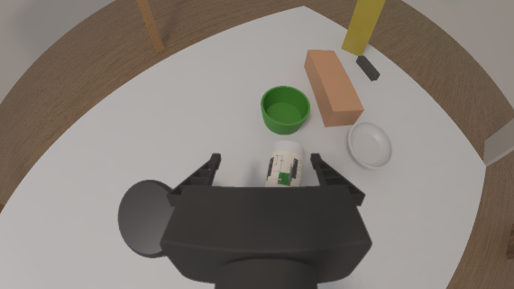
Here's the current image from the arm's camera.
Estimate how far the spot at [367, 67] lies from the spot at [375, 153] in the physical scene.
20.9 cm
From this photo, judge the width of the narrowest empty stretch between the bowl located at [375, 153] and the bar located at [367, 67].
13.7 cm
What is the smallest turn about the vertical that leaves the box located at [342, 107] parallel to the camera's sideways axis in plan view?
84°
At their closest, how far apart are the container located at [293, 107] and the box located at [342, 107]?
2.9 cm
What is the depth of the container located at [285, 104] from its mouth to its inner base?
3.5 cm
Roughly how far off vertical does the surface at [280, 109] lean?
90°
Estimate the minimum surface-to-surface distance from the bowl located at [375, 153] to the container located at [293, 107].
7.2 cm
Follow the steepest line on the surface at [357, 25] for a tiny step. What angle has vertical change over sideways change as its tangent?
90°
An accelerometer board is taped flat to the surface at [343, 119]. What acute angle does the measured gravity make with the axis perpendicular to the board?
90°
